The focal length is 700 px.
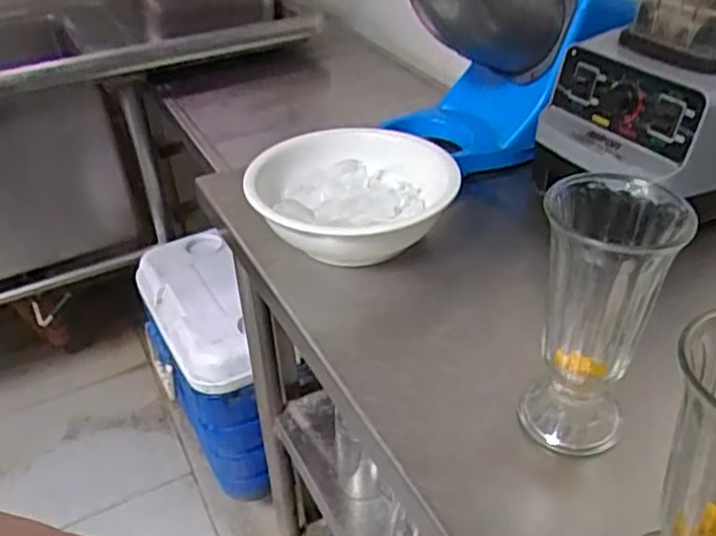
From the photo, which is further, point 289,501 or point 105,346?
point 105,346

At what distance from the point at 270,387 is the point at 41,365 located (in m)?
1.266

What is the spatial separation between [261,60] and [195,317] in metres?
0.523

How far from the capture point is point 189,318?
1247mm

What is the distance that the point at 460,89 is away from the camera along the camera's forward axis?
3.052 feet

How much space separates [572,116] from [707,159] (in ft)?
0.487

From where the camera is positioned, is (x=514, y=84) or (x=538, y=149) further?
(x=514, y=84)

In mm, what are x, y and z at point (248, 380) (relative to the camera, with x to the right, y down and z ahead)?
(-175, 181, 1129)

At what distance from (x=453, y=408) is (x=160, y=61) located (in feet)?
3.747

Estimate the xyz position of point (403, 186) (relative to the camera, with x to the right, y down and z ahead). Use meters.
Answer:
(0.048, -0.086, 0.739)

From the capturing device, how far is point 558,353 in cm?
47.7

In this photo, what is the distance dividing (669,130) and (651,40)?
0.114 meters

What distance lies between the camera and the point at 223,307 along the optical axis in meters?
1.229

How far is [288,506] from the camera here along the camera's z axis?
1216 mm

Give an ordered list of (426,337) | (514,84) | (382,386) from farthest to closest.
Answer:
1. (514,84)
2. (426,337)
3. (382,386)

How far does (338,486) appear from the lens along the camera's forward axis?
945mm

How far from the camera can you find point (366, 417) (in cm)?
53.5

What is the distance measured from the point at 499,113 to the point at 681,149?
1.142 ft

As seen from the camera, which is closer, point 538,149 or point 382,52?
point 538,149

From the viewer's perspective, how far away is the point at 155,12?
1502 mm

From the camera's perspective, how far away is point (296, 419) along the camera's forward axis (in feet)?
3.497

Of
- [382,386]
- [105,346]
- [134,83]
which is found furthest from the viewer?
[105,346]

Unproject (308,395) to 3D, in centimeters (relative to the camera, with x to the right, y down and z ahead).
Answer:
(-7.6, 19.8, 108.6)
